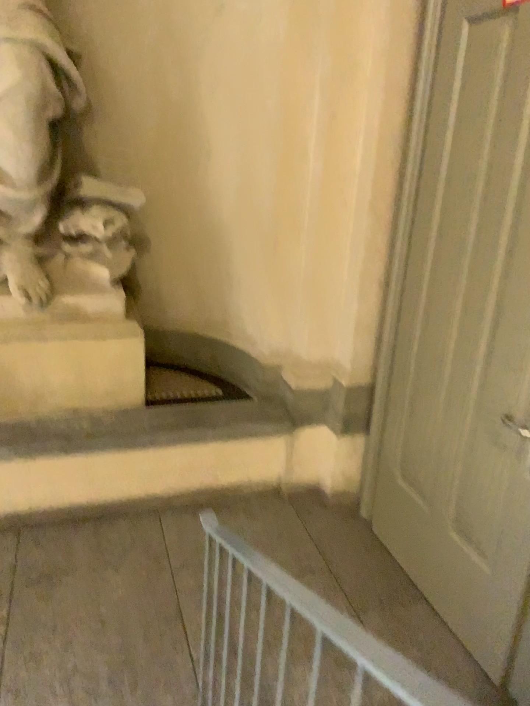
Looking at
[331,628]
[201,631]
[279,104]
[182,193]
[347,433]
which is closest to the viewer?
[331,628]

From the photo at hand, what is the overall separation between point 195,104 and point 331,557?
266cm

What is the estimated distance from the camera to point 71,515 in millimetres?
3105

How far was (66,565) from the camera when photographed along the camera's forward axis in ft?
9.10

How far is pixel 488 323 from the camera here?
219cm

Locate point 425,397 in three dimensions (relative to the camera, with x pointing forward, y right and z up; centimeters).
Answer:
(263, 71, -21)

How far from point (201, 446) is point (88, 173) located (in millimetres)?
1885

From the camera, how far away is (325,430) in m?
3.38

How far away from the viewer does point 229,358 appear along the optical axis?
374 cm

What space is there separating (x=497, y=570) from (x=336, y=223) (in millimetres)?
1792

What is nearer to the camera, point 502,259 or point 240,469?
point 502,259

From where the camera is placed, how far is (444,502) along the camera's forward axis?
251 centimetres

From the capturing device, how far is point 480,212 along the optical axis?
2.21 meters

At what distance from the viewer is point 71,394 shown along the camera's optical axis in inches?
124

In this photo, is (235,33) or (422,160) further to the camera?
(235,33)

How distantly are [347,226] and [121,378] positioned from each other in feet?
4.78

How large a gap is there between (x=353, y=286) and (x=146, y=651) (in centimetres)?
195

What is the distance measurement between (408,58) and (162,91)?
5.00 feet

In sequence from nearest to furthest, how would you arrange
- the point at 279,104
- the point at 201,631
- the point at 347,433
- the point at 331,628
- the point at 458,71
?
1. the point at 331,628
2. the point at 201,631
3. the point at 458,71
4. the point at 279,104
5. the point at 347,433

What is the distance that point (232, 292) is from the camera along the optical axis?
367cm

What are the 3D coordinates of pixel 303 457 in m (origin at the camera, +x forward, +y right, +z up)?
(3.44, 0.22, -0.62)

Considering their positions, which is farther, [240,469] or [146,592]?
[240,469]

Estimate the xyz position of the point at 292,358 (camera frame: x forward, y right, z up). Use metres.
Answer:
(3.41, 0.15, -0.04)
